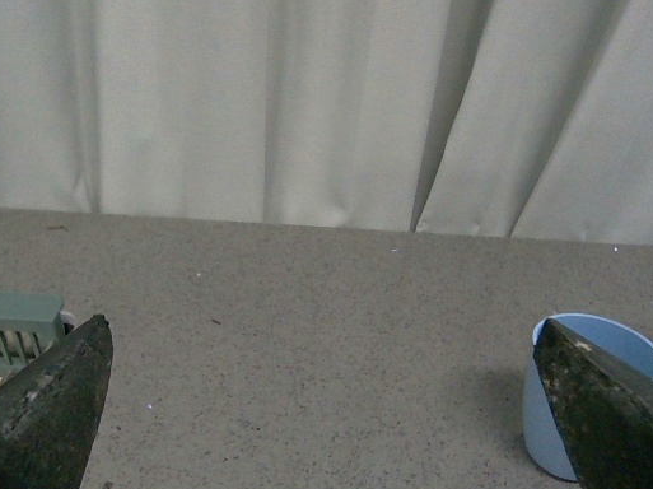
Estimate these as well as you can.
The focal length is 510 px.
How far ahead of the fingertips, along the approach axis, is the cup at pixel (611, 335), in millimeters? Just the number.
200
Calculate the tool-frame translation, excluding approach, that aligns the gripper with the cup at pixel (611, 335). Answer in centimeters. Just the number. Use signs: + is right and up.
23.3, -17.3
